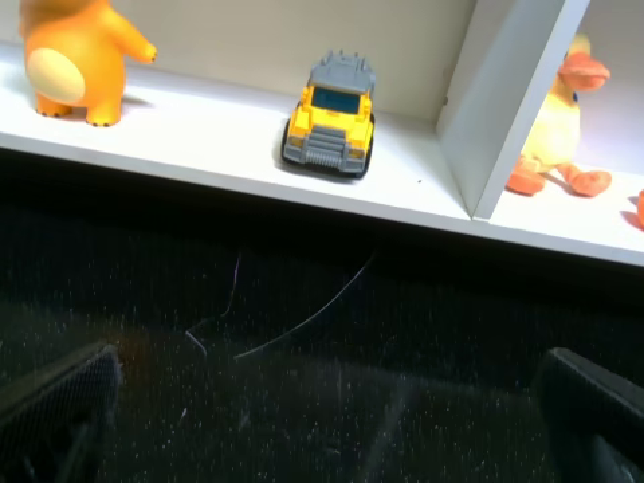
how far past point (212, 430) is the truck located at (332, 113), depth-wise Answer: 4.6 cm
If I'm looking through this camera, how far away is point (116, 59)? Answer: 30.4 cm
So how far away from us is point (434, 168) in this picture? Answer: 35.9 cm
